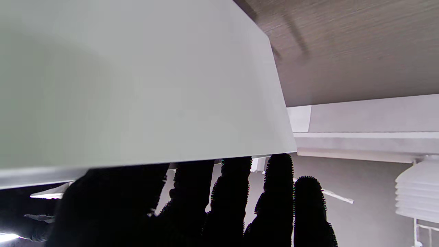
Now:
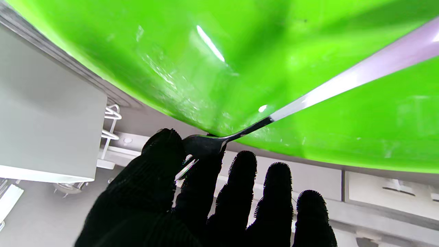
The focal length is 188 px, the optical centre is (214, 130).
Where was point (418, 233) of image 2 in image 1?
out of view
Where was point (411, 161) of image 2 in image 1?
out of view
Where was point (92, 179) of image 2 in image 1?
[298, 147]
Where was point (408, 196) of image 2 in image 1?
out of view
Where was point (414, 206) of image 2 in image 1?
out of view
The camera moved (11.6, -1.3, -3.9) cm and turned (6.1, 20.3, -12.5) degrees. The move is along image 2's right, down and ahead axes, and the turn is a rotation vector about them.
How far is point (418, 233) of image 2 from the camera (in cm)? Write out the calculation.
Match in image 1: out of view, so can't triangulate
Depth by eye ~ 26.7 cm
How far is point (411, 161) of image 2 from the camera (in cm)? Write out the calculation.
Match in image 1: out of view, so can't triangulate
Depth by eye ~ 8.6 cm
